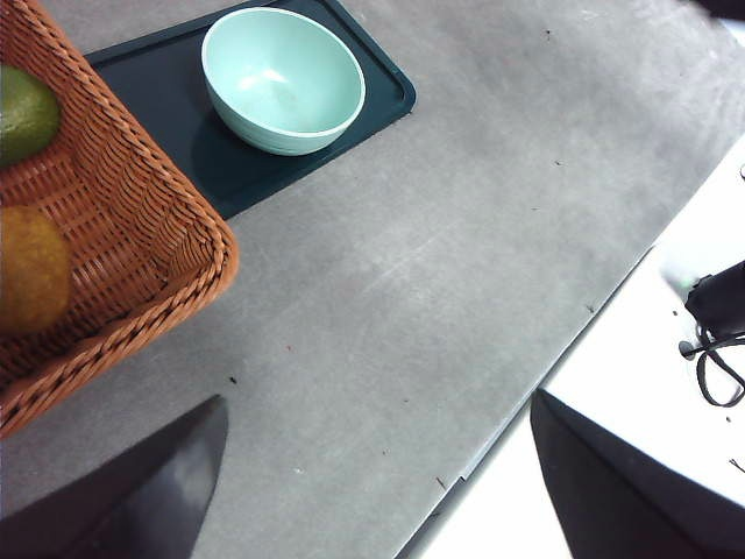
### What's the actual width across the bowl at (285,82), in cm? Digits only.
12.0

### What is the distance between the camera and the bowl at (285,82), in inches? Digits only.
17.8

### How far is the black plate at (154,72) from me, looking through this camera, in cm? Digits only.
41.6

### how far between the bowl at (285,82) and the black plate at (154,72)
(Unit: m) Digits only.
0.103

